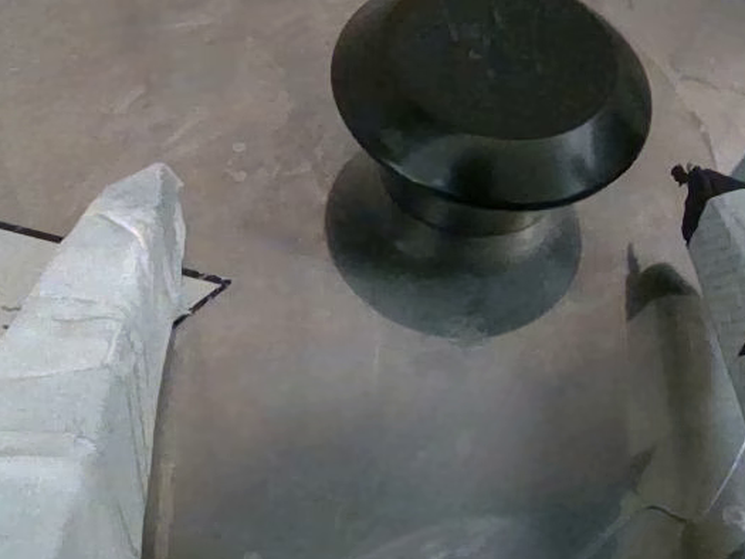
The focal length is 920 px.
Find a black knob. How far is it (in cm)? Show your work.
Position in the image: (490, 84)
Endpoints: (348, 129), (634, 54)
Apparent size = sqrt((634 - 348)^2 + (129 - 54)^2) = 296 px
True size ≈ 4.0 cm
Distance = focal length * true size / apparent size = 920 * 4.0 / 296 = 12.4 cm
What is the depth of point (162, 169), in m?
0.122
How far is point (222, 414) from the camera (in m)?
0.118
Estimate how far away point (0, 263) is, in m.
0.129
